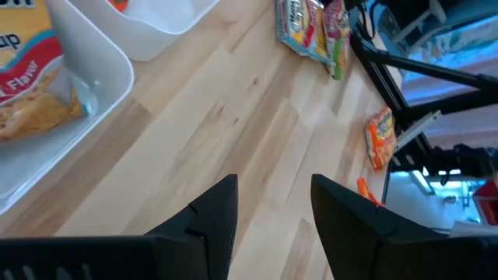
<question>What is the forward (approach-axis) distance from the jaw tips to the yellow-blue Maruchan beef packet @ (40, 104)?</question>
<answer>The yellow-blue Maruchan beef packet @ (40, 104) is 0.068 m ahead.</answer>
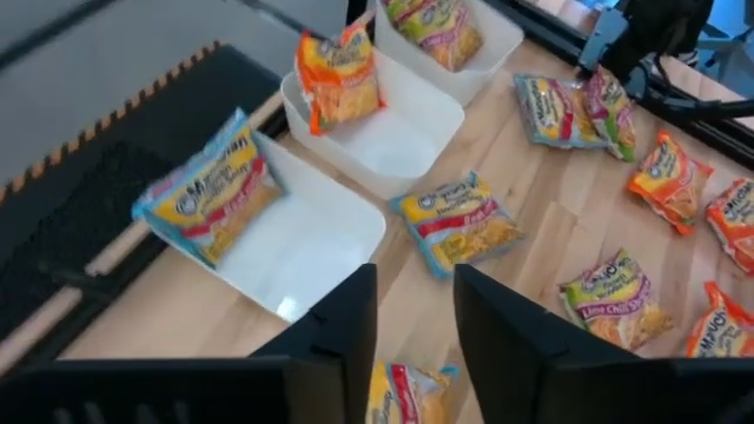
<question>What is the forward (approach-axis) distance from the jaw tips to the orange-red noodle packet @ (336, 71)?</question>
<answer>The orange-red noodle packet @ (336, 71) is 0.385 m ahead.</answer>
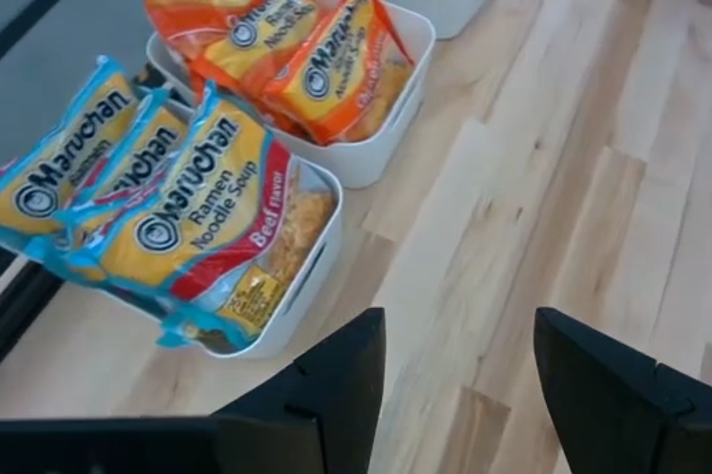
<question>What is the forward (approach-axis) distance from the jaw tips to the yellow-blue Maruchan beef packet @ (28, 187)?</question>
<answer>The yellow-blue Maruchan beef packet @ (28, 187) is 0.165 m ahead.</answer>
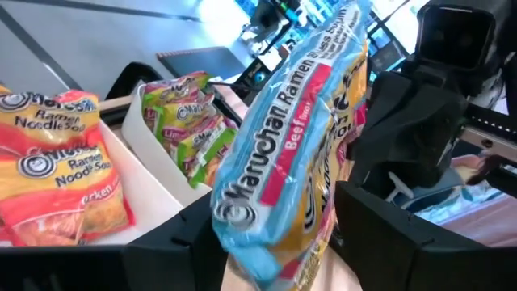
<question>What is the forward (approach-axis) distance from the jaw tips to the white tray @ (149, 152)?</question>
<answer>The white tray @ (149, 152) is 0.253 m ahead.</answer>
